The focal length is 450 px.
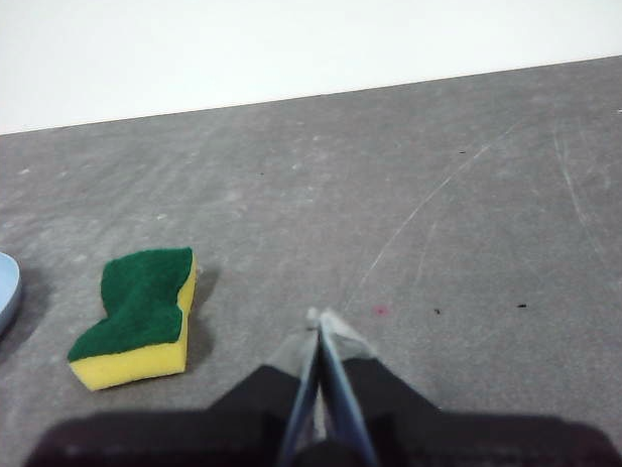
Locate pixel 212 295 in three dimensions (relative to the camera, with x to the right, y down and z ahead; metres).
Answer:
(-0.077, 0.048, 0.357)

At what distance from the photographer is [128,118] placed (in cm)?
81.8

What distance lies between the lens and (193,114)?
0.78 meters

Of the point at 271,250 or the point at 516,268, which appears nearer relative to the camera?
the point at 516,268

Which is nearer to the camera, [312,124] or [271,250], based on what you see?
[271,250]

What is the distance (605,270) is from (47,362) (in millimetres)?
390

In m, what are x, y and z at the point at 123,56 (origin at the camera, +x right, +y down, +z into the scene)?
(-0.307, -0.290, 0.759)

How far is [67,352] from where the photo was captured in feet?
1.08

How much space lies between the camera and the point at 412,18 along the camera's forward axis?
27.13 inches

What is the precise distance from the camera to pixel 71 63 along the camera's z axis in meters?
0.77

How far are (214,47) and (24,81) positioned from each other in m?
0.34

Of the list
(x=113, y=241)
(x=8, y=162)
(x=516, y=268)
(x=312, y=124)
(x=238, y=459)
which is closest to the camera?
(x=238, y=459)

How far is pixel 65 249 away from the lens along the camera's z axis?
0.46 metres

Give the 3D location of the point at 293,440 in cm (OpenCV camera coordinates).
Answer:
(-0.3, 3.9, 8.6)

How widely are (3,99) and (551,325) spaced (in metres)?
0.92

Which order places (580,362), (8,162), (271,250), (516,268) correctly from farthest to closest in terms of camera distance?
(8,162)
(271,250)
(516,268)
(580,362)

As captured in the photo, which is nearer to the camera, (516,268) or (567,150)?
(516,268)

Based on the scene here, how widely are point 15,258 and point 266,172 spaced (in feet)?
0.88

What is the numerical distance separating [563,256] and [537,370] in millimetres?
112

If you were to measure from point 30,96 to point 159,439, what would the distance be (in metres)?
0.93

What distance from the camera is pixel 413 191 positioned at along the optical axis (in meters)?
0.45

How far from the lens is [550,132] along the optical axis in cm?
50.4

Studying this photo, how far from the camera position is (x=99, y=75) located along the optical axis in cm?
77.9
